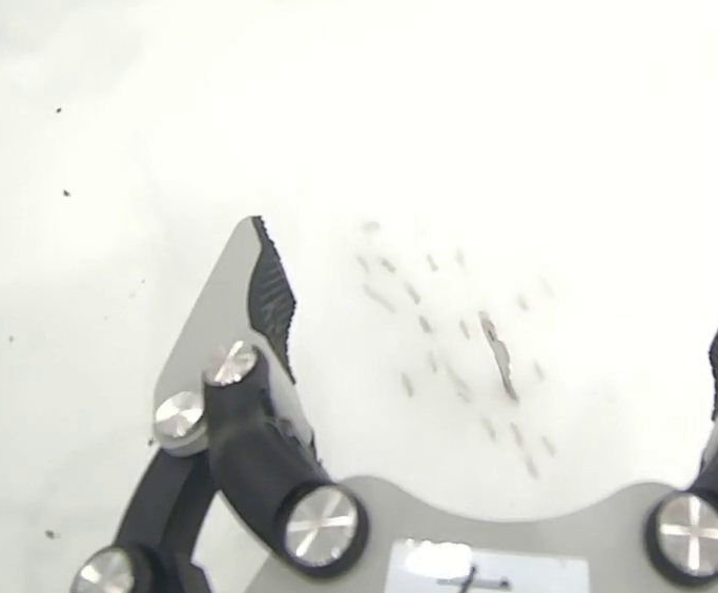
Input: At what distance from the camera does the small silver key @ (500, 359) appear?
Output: 20.2 cm
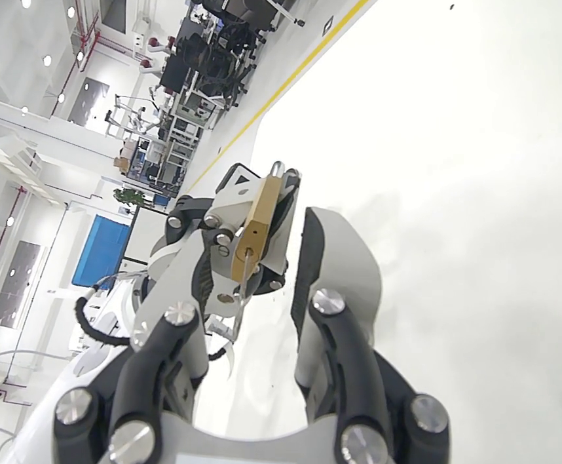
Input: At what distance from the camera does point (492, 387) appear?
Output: 16.4 cm
